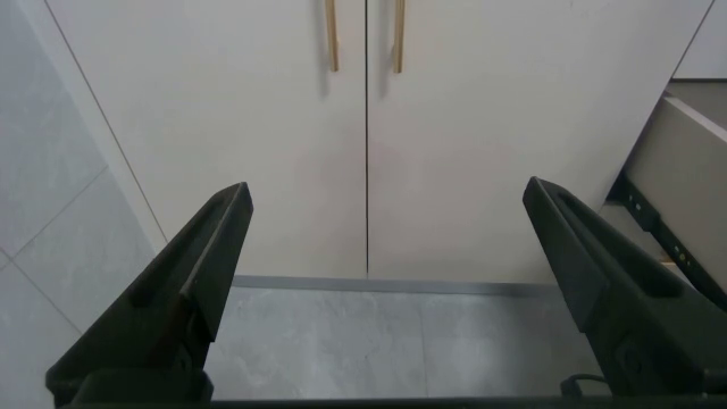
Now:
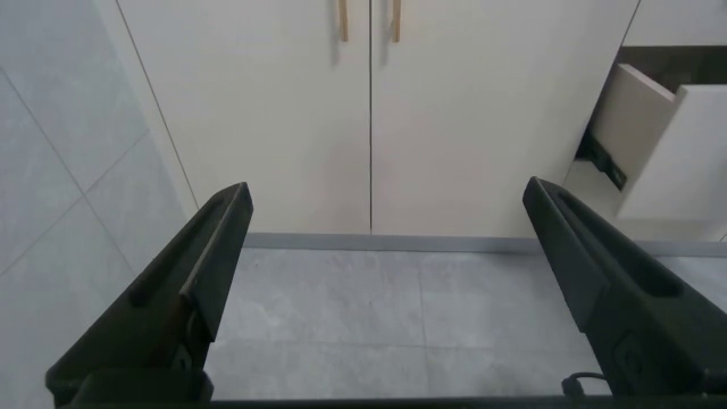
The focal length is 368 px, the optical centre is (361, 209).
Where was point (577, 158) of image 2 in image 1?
[609, 200]
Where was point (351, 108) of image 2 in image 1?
[344, 145]
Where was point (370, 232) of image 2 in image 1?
[367, 276]
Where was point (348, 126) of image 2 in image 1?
[340, 165]
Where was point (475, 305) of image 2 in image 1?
[485, 360]
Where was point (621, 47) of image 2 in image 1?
[672, 78]
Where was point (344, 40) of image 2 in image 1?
[335, 69]
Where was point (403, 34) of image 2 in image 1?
[406, 65]
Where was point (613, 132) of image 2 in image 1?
[658, 179]
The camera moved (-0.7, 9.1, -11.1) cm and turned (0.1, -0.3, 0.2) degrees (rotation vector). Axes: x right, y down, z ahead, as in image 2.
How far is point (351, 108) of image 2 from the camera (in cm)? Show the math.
Same point in image 1: (344, 145)
Lens distortion: small
Corrected for the turn = (344, 145) rotated by (-0.1, 0.3, -0.2) degrees = (346, 146)
Disparity in y = 146 - 108 = 38 px
Pixels from centre = 146 - 209 = -63 px
Depth = (focal length * move down - pixels from centre * move ahead) / disparity = (368 * 9.1 - (-63) * (-11.1)) / 38 = (3348.8 - 699.3) / 38 = 2649.5 / 38 = 69.7 cm
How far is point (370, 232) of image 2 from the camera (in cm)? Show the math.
Same point in image 1: (367, 276)
Lens distortion: small
Corrected for the turn = (367, 276) rotated by (-0.1, 0.3, -0.2) degrees = (369, 277)
Disparity in y = 277 - 232 = 45 px
Pixels from centre = 277 - 209 = 68 px
Depth = (focal length * move down - pixels from centre * move ahead) / disparity = (368 * 9.1 - 68 * (-11.1)) / 45 = (3348.8 - (-754.8)) / 45 = 4103.6 / 45 = 91.2 cm
